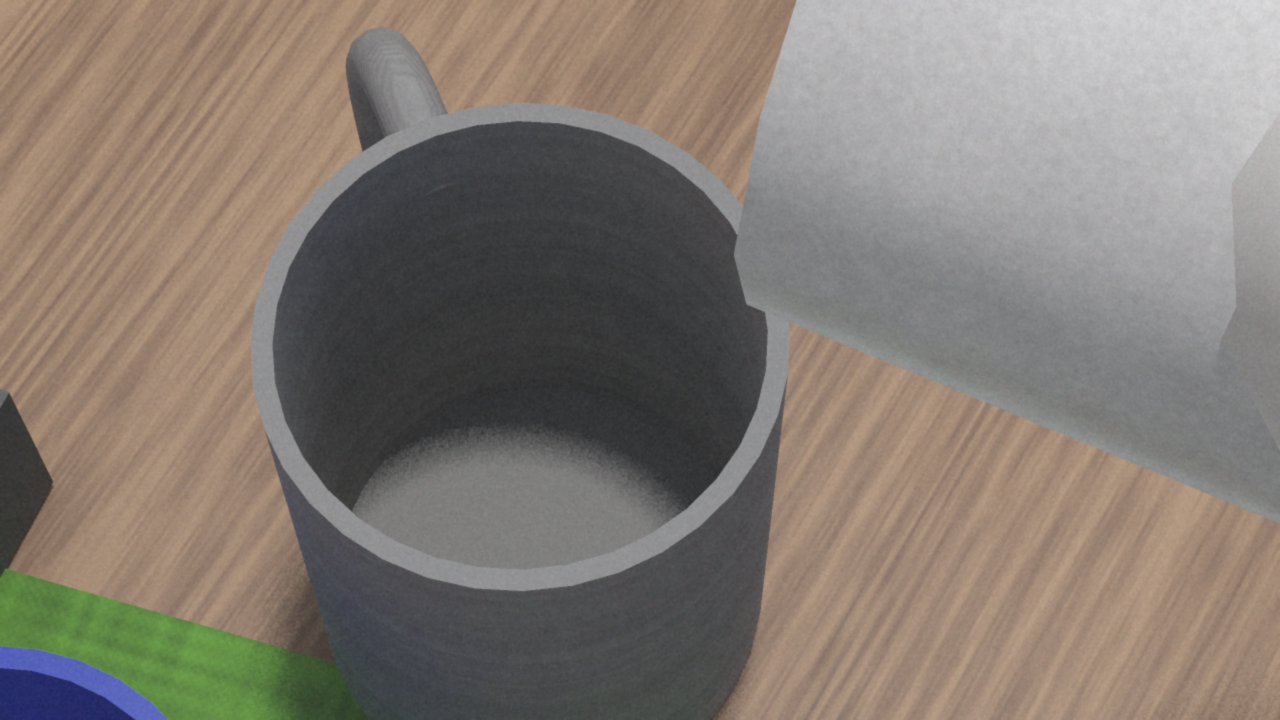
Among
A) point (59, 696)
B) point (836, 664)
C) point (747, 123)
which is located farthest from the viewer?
point (747, 123)

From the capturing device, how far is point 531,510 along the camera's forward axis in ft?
1.557

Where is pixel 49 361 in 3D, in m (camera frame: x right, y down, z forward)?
(-0.103, 0.000, 0.492)

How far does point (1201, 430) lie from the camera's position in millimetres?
214

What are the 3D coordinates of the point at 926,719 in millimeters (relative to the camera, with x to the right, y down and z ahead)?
(47, 59, 465)

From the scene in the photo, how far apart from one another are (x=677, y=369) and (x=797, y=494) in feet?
0.128

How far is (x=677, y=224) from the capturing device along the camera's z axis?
1.352 ft

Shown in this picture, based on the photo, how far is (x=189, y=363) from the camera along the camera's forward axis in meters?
0.492

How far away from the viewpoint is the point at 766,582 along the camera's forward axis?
0.475 metres

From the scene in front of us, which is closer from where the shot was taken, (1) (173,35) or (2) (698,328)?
(2) (698,328)

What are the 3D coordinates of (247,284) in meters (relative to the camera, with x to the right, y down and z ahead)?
(-0.069, -0.013, 0.498)

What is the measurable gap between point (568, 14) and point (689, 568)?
165 mm

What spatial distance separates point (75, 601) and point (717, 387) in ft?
0.379

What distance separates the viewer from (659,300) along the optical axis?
43.9 cm

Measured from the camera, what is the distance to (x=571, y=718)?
42.3cm

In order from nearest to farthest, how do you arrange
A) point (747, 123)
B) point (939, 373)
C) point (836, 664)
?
1. point (939, 373)
2. point (836, 664)
3. point (747, 123)

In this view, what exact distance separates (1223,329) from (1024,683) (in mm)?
270

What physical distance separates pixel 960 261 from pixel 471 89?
31.2cm

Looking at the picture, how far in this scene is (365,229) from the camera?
41.0 centimetres

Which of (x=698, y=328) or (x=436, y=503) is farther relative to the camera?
(x=436, y=503)

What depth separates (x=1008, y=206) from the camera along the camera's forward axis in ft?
0.672

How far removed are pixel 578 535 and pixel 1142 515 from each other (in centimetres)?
9.6
